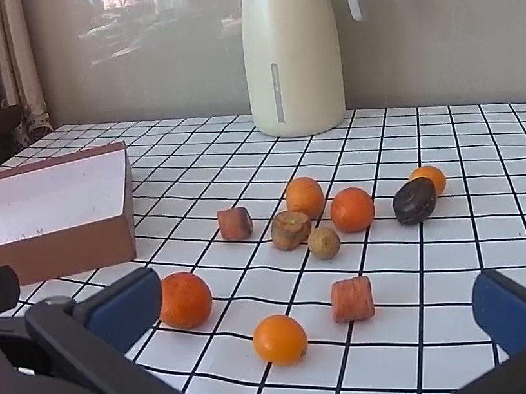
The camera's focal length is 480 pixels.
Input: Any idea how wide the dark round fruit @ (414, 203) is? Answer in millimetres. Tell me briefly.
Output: Probably around 39 mm.
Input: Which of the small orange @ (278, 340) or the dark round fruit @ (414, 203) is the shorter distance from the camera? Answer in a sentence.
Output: The small orange is closer to the camera.
